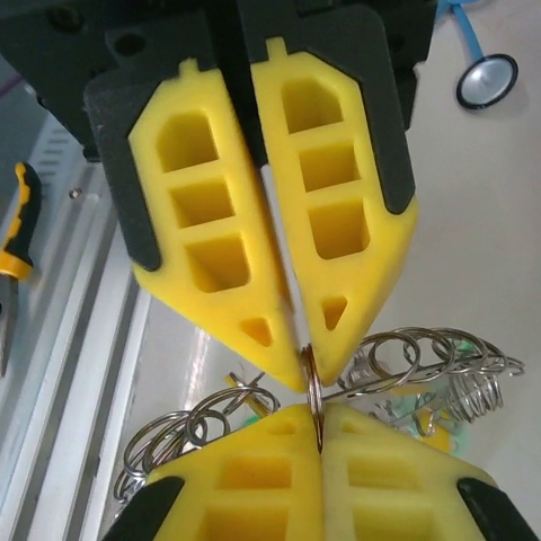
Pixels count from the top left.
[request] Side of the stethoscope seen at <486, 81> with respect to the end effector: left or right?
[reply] right
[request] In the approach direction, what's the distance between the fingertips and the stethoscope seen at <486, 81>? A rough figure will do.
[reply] about 29 cm
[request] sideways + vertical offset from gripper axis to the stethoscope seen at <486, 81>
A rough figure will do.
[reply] right: 12 cm / up: 5 cm
